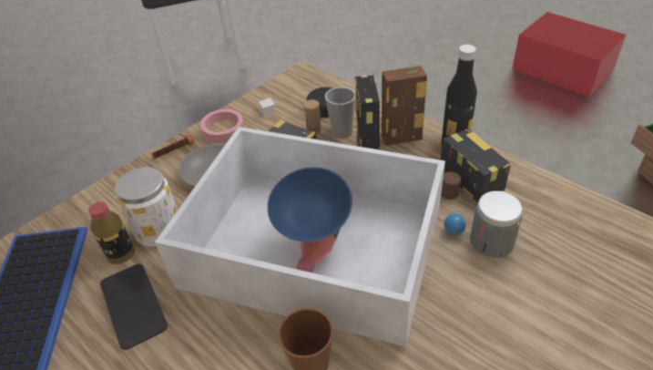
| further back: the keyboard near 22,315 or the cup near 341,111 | the cup |
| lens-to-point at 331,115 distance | 113cm |
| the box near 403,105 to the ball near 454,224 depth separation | 15cm |
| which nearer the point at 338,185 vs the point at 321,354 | the point at 321,354 |
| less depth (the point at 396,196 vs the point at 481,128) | the point at 396,196 |
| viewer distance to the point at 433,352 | 79cm |
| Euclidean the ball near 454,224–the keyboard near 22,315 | 73cm |
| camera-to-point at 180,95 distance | 278cm |
